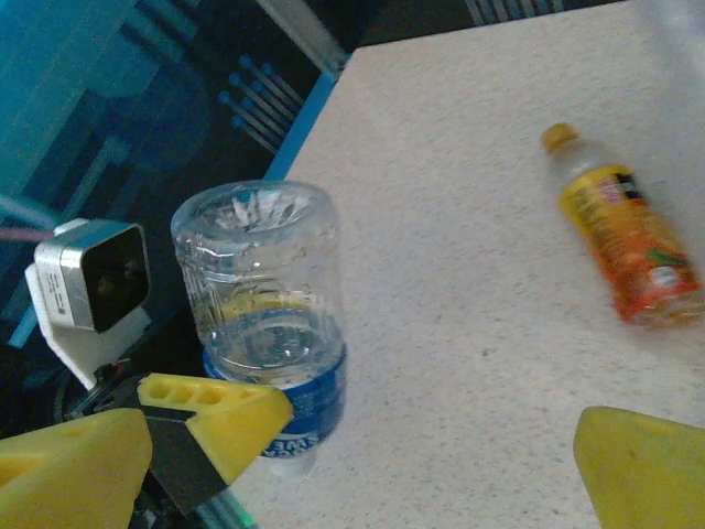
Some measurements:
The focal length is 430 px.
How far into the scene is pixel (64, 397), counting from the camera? Around 22.5 cm.
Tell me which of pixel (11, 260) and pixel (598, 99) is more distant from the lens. That would be pixel (11, 260).
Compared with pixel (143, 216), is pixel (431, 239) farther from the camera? nope
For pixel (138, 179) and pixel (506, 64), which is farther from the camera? The more distant is pixel (138, 179).
